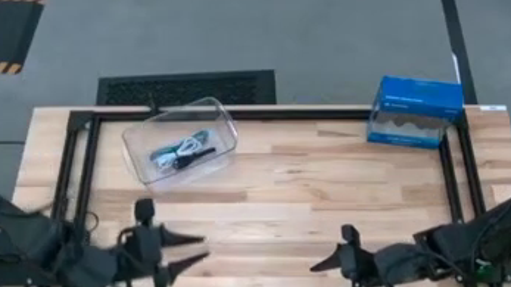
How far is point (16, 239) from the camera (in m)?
0.663
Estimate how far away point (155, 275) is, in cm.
72.0
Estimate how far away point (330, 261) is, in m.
0.873
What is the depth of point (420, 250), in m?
0.717
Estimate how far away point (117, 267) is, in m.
0.688
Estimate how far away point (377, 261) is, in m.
0.814
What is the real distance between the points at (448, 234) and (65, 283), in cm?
61.0
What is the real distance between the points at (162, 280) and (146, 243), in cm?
7.7
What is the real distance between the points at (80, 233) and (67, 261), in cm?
7.2
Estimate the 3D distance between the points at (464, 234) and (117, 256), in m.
0.544
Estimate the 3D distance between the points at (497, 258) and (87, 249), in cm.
73.7
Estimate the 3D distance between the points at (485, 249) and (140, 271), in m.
0.645
